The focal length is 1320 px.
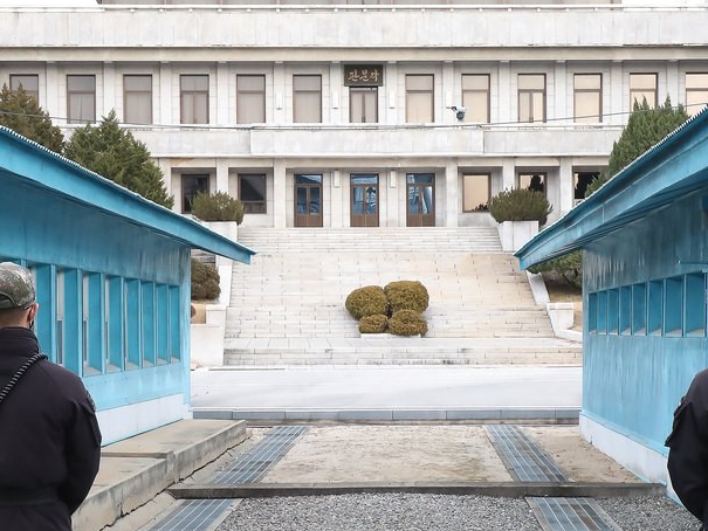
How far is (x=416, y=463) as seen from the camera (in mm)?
16613

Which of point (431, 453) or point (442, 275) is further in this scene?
point (442, 275)

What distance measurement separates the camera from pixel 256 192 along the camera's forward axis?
190 feet

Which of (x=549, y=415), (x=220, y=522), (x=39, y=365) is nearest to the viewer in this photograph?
(x=39, y=365)

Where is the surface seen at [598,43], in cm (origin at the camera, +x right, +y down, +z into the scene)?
(1031, -932, 5676)

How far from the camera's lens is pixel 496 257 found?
48909mm

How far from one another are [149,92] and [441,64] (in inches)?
499

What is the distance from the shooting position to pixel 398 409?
949 inches

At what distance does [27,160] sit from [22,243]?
1.99 m

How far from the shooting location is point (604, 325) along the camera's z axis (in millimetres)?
19476

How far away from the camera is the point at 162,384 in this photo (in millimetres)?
20705

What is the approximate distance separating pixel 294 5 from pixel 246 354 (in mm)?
24745

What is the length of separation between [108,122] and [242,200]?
15.4 m

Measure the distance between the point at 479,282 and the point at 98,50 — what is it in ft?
68.1

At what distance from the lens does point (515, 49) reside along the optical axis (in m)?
57.0

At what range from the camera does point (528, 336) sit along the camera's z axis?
40331mm

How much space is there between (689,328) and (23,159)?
6.80m

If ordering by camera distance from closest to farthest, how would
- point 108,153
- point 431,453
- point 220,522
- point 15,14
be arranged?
point 220,522 < point 431,453 < point 108,153 < point 15,14

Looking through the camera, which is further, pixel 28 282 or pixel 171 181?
pixel 171 181

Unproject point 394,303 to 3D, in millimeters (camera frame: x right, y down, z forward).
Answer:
(1282, 1208, 41461)

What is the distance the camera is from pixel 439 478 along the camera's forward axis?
592 inches

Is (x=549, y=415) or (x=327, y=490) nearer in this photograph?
(x=327, y=490)

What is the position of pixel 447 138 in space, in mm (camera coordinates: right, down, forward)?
(3886, -5260, 55532)
